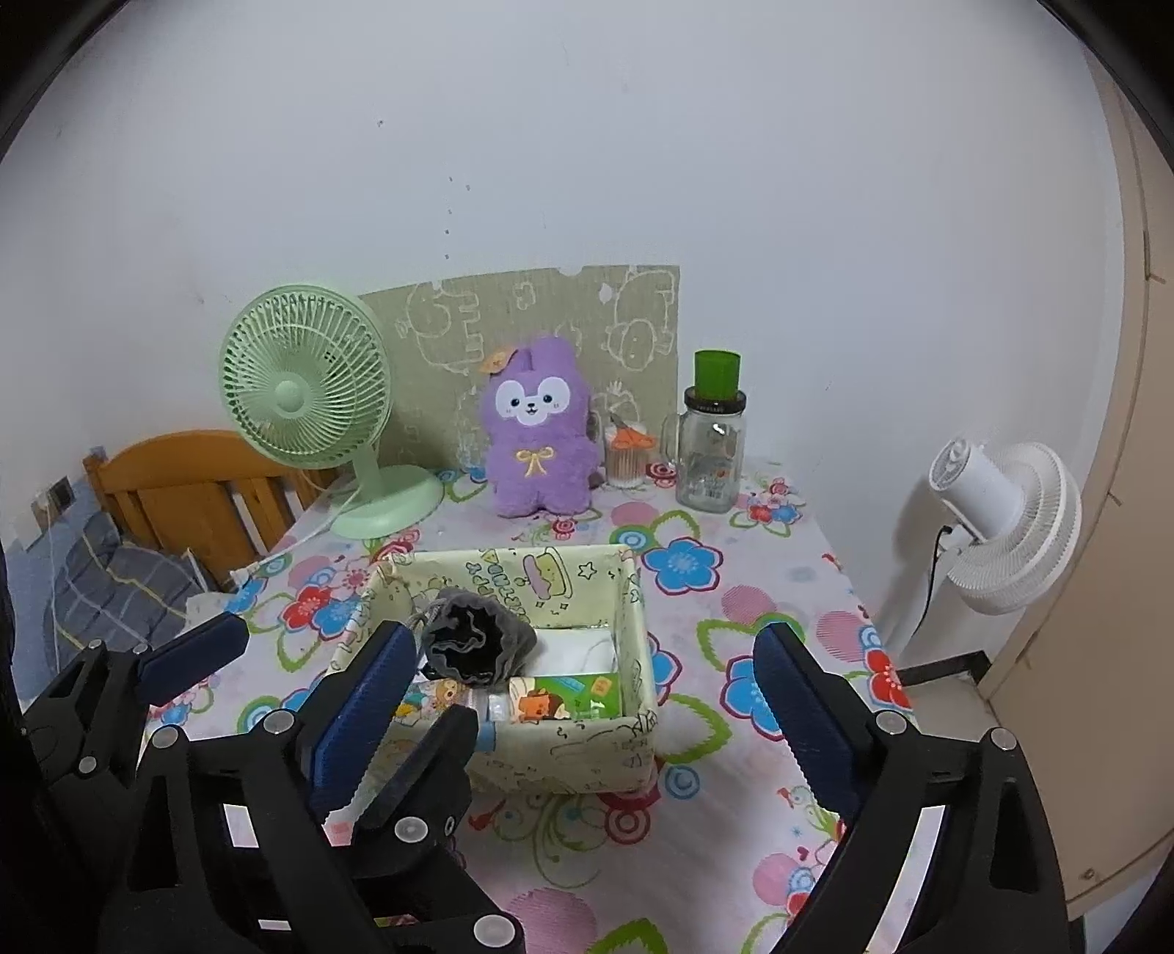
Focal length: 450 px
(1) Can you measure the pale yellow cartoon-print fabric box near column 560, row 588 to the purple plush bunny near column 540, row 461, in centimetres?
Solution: 21.4
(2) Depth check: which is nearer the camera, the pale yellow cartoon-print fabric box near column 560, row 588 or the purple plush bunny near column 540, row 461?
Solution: pale yellow cartoon-print fabric box
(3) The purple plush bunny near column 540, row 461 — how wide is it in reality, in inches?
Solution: 4.7
